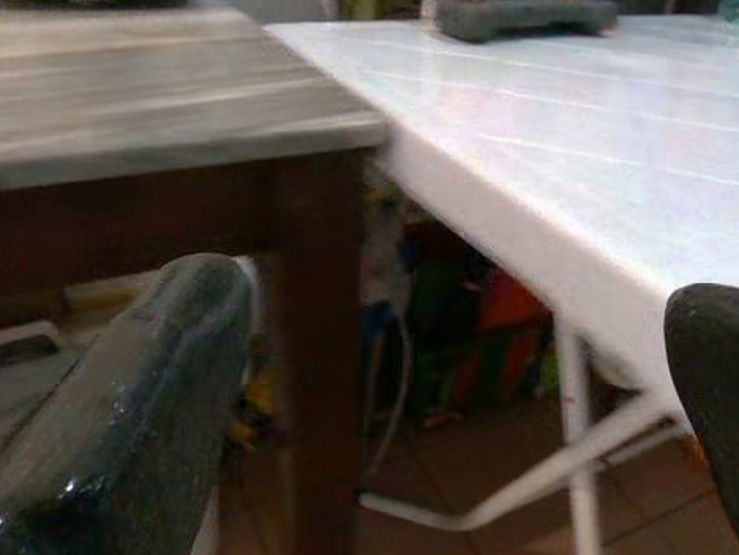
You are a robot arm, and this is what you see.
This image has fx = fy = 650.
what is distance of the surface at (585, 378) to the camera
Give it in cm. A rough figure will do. 59 cm.
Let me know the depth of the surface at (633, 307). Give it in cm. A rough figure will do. 24 cm.
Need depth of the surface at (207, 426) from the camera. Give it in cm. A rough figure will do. 8 cm.
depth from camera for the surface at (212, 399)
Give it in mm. 84 mm.
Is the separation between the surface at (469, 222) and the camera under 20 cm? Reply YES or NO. NO.
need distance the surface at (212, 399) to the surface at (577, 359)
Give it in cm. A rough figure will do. 54 cm.
